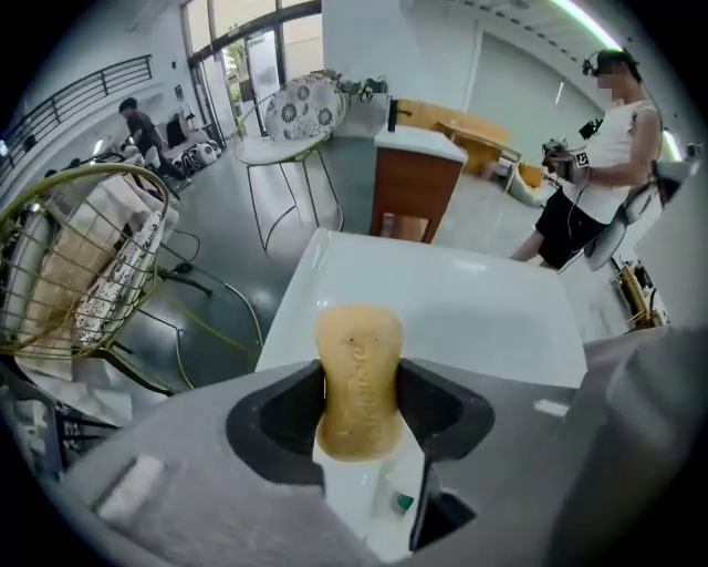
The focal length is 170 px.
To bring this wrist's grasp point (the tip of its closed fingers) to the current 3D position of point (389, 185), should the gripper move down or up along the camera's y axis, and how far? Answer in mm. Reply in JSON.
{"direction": "up", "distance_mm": 512}

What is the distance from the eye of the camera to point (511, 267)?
0.176 metres

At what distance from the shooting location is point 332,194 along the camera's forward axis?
114.4 centimetres

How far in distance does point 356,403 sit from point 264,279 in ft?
2.645

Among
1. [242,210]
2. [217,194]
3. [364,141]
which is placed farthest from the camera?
[364,141]

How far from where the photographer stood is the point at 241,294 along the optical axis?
70.5 centimetres

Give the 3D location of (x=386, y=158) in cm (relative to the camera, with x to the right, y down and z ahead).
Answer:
(13.5, -53.3, 63.9)

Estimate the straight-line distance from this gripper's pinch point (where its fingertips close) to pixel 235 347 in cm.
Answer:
71.7

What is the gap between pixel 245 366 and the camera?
1.736ft

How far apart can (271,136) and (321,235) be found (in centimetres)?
86.6

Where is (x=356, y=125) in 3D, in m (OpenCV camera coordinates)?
(0.009, -2.453, 2.105)

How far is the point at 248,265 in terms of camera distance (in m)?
0.802

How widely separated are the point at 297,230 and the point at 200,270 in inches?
25.91

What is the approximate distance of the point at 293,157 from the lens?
1.683 ft

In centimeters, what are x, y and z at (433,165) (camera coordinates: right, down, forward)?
(34.1, -50.5, 61.8)

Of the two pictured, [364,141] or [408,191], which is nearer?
[408,191]

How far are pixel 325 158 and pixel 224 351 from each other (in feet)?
6.479

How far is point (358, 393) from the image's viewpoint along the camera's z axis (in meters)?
0.076

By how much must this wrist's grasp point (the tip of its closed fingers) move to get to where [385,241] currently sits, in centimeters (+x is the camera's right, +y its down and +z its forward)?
(2.9, -10.0, 9.4)

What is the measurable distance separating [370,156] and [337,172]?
54.7cm

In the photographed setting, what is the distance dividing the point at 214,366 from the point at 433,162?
1273mm

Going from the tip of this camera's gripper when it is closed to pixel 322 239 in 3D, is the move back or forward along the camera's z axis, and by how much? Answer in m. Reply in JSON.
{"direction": "forward", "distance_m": 0.099}

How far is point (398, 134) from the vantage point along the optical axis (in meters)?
0.642

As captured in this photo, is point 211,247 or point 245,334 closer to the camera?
point 245,334

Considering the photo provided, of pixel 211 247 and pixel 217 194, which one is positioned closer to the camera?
pixel 211 247

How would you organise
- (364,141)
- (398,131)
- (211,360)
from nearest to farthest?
(211,360), (398,131), (364,141)

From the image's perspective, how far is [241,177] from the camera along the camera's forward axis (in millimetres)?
1564
